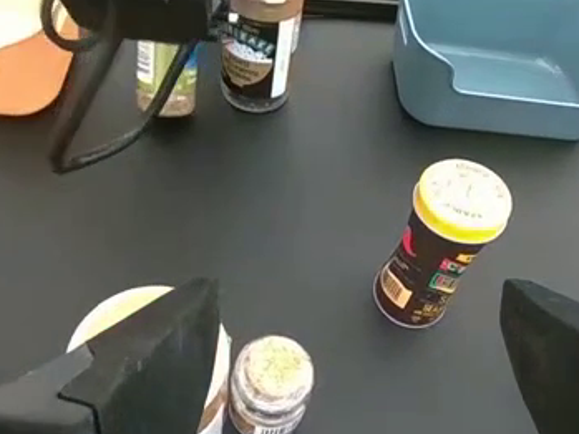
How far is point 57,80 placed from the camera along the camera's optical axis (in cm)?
41.0

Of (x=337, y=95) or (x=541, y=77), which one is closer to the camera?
(x=337, y=95)

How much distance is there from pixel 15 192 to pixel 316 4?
333 millimetres

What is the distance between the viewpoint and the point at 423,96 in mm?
432

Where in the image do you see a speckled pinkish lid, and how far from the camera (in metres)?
[264, 388], 0.249 metres

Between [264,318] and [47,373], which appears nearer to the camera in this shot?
[47,373]

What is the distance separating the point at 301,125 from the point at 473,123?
0.146m

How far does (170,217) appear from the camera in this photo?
0.371 meters

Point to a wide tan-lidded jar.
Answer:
(211, 405)

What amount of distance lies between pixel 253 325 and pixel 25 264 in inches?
5.74

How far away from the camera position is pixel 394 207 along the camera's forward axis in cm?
39.9

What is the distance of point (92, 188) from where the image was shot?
0.378m

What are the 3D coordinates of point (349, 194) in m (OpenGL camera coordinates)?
(0.045, 0.017, -0.402)

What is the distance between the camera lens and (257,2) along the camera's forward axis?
365 millimetres

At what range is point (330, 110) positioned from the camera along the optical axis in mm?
456

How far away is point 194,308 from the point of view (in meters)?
0.090

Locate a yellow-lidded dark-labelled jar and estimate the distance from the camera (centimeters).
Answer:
(443, 242), 27.0 centimeters

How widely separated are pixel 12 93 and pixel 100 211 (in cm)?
10.9

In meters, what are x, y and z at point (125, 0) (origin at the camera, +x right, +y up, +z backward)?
(-0.061, 0.081, -0.200)

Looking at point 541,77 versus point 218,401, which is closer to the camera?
point 218,401
